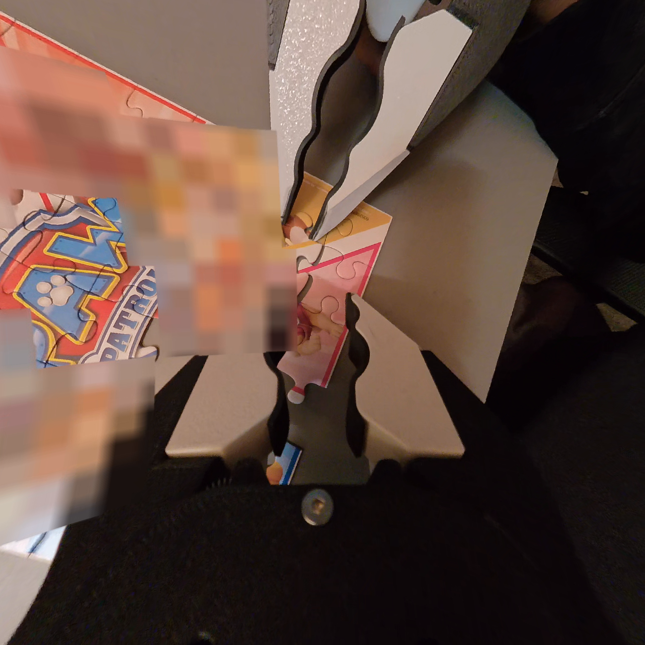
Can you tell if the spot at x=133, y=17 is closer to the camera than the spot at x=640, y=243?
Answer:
Yes
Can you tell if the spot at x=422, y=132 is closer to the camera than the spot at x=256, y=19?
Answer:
Yes
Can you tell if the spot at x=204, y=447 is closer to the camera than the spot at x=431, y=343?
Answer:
Yes
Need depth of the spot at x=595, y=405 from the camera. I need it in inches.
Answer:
6.7 in
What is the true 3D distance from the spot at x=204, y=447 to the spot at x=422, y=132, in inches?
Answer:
5.7 in
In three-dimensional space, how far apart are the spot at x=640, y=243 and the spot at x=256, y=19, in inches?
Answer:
14.2 in
